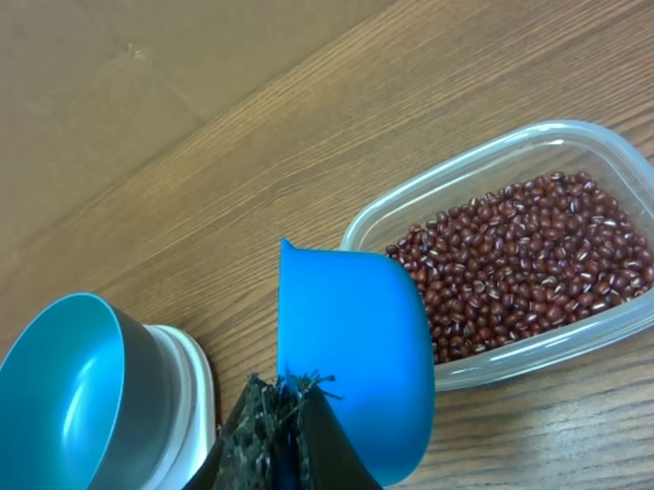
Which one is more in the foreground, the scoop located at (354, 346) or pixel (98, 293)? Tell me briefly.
Should be the scoop located at (354, 346).
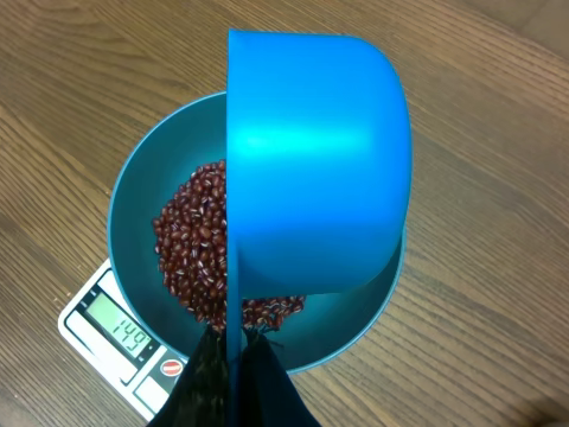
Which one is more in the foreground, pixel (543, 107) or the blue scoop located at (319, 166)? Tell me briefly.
Should be the blue scoop located at (319, 166).
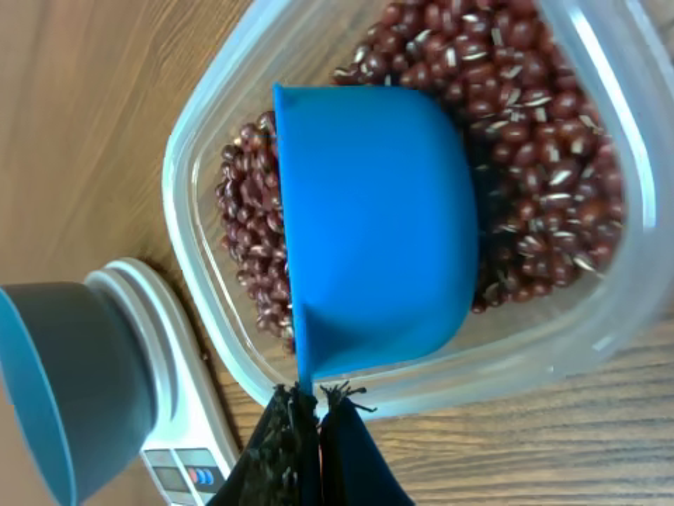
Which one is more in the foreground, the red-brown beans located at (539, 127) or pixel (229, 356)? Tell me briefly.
Should be the red-brown beans located at (539, 127).
